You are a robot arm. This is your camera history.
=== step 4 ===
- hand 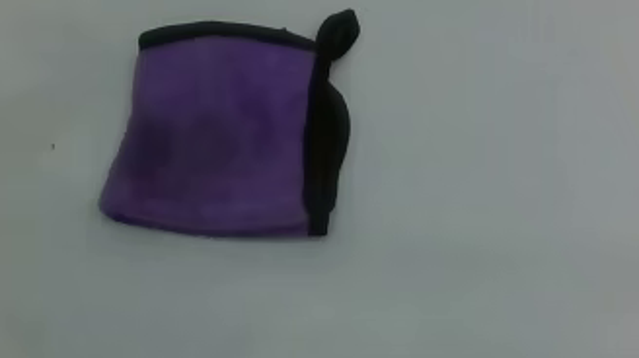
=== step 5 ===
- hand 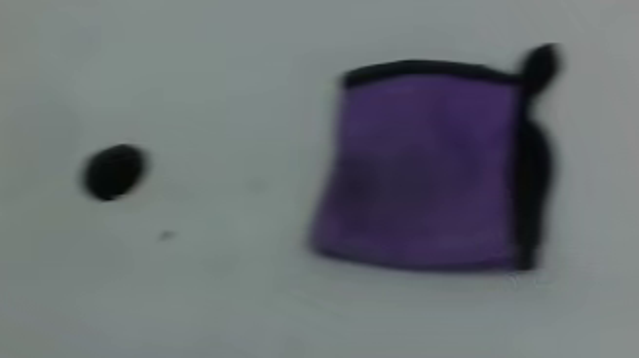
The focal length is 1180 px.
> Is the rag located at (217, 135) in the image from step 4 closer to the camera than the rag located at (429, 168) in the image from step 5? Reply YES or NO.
NO
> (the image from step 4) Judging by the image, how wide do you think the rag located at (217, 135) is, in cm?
11.0 centimetres
